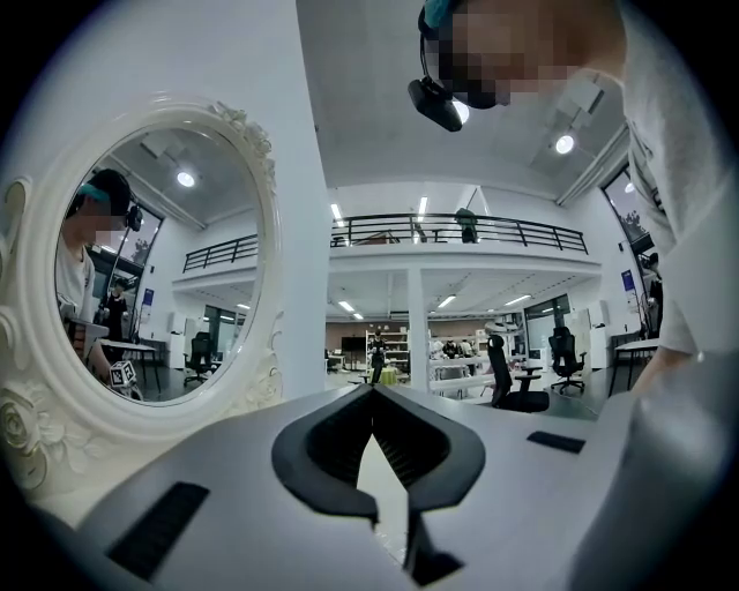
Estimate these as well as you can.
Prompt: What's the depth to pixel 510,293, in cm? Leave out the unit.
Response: 375.6

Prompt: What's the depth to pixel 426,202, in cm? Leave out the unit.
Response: 411.7

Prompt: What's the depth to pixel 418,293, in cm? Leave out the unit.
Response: 272.3

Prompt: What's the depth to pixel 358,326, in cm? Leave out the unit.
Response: 612.2

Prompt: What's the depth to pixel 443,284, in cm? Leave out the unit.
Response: 336.0

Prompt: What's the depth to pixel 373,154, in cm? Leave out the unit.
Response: 315.7

